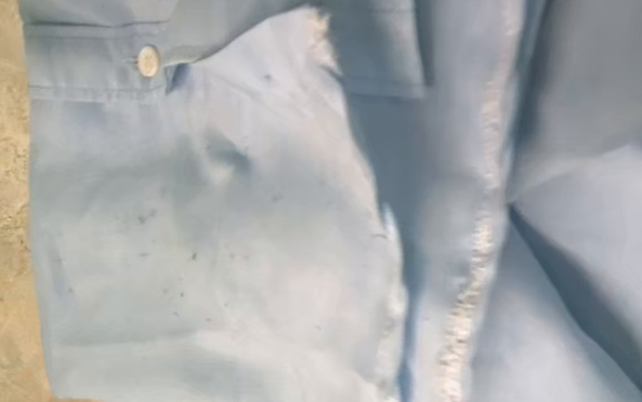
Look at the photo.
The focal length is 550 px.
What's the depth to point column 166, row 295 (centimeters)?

The camera sees point column 166, row 295 at a depth of 24.6 cm.

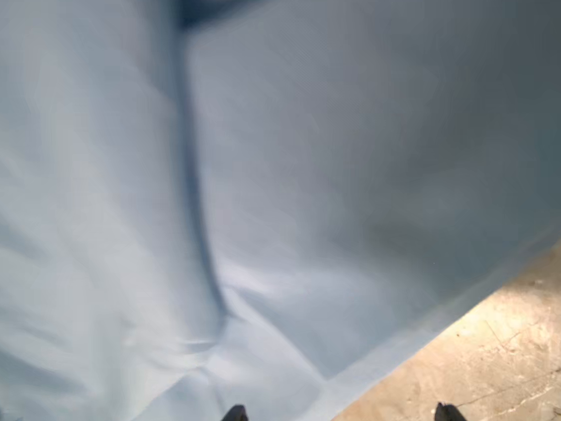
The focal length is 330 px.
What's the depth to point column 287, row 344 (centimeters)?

The camera sees point column 287, row 344 at a depth of 14.7 cm.

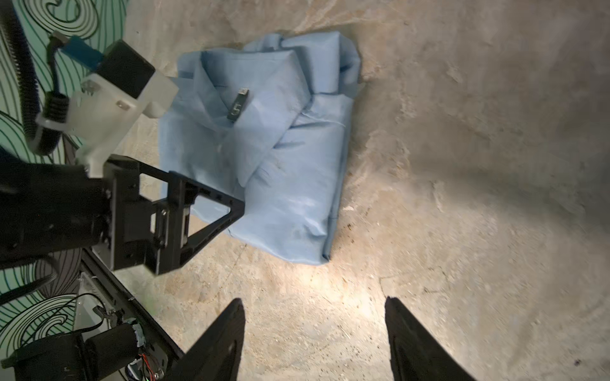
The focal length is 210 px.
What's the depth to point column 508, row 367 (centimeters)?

The camera sees point column 508, row 367 at a depth of 15.6 cm.

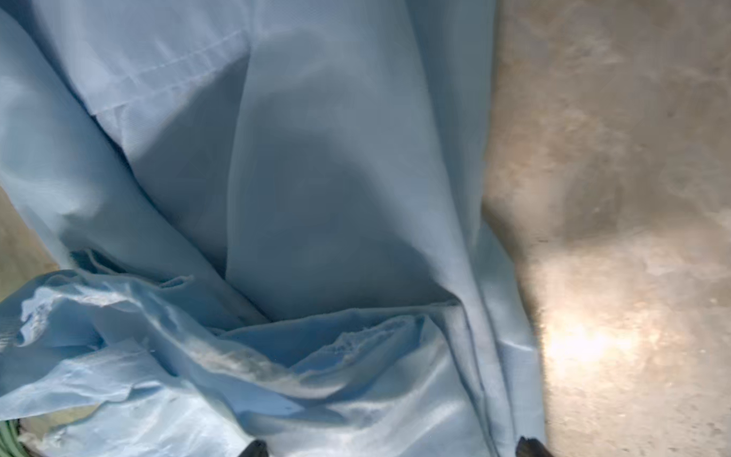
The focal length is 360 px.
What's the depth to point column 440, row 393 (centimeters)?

The camera sees point column 440, row 393 at a depth of 11.9 cm.

